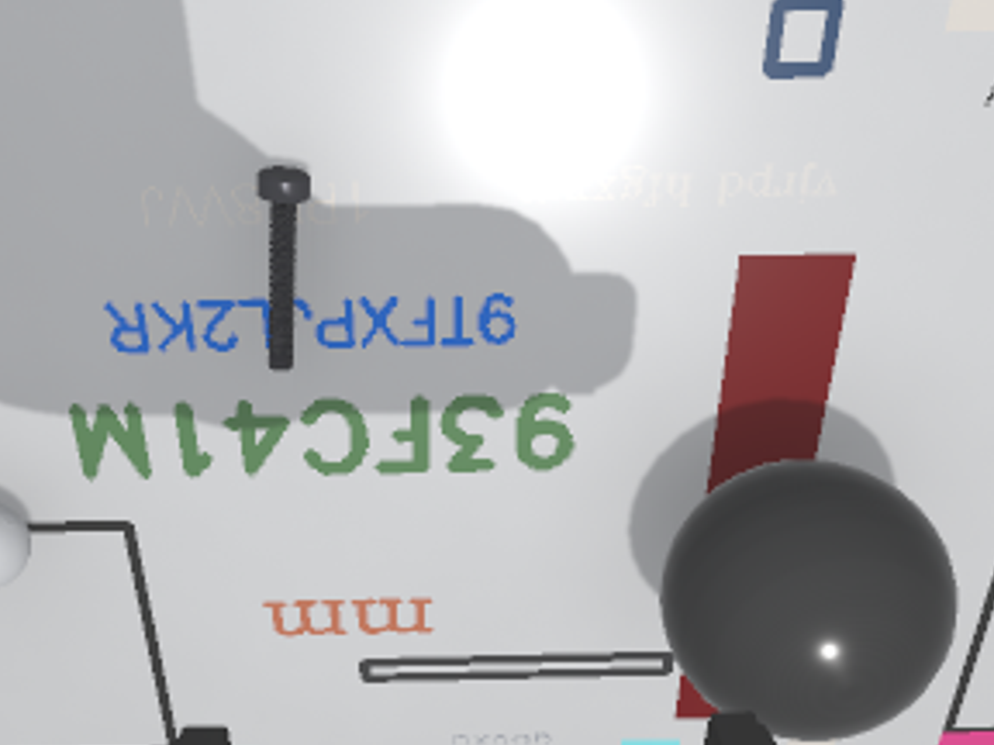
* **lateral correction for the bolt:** Left by 3.5 cm.
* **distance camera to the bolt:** 23.3 cm.
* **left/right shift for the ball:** Right by 7.5 cm.
